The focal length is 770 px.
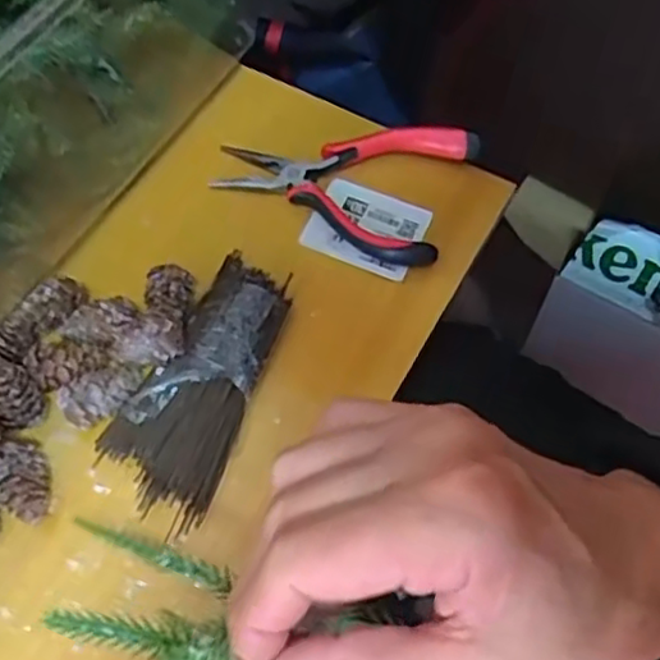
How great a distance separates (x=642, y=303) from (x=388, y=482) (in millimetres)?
573

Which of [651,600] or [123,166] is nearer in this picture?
[651,600]

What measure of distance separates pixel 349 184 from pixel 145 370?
15.3 centimetres

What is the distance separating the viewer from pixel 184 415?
350 millimetres

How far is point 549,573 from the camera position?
174 millimetres

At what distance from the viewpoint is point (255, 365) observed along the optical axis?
0.362 m

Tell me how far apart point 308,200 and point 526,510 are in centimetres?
26.8

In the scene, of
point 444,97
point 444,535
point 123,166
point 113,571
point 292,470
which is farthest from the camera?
point 444,97

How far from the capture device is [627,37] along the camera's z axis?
848mm

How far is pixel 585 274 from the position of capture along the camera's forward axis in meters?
0.705

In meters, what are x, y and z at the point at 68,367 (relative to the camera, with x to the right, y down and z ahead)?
(-0.118, 0.017, 0.354)

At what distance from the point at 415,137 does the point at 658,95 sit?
2.229 feet

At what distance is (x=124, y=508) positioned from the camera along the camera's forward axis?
33.8cm

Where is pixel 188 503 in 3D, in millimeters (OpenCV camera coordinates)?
(-61, 76, 337)

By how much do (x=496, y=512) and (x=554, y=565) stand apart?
0.068 ft

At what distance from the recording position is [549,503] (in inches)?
7.20

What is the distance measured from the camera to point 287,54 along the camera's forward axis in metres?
0.619

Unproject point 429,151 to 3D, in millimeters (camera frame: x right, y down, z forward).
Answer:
(55, -98, 431)

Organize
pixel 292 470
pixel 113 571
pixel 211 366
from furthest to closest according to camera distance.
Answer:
pixel 211 366, pixel 113 571, pixel 292 470

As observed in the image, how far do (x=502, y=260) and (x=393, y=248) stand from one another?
572mm

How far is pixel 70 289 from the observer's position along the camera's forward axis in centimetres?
37.1

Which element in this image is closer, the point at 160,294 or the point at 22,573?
the point at 22,573

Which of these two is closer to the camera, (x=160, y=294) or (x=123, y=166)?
(x=160, y=294)
